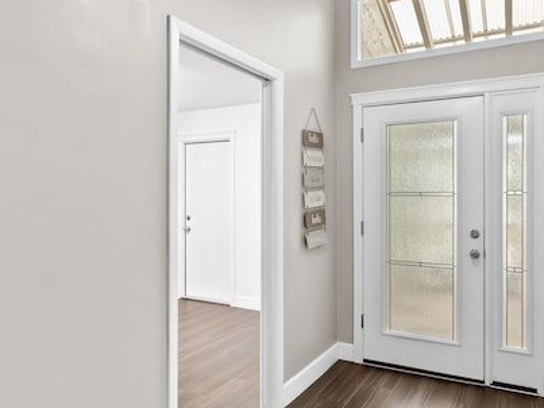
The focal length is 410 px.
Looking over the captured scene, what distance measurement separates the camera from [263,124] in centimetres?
264

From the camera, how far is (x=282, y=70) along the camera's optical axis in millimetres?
2661

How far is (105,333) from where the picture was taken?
1616 mm

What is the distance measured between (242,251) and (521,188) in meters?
3.45

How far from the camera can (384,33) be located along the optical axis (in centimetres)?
319

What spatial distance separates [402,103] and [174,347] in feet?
7.47

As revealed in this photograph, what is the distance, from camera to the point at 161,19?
1.83 m

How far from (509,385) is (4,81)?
3118 mm

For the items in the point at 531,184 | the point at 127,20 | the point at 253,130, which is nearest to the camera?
the point at 127,20

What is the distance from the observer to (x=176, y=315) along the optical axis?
190 centimetres

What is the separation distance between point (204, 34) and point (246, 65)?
0.34m

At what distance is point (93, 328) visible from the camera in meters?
1.58

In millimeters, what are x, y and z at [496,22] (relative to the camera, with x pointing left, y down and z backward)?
(-1584, -1287, -2711)

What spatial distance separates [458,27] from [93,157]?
8.62 feet

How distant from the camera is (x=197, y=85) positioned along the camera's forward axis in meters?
4.67

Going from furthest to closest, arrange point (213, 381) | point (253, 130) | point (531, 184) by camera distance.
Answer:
point (253, 130)
point (213, 381)
point (531, 184)

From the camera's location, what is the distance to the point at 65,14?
1.49m

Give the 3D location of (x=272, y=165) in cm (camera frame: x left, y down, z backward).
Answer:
(-1, -24, -259)

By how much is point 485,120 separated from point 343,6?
4.86 feet

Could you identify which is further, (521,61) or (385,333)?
(385,333)

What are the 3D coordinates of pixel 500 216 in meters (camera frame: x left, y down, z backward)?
(-1.58, 0.09, -2.63)

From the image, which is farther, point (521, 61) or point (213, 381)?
point (213, 381)

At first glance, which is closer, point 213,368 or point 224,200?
point 213,368
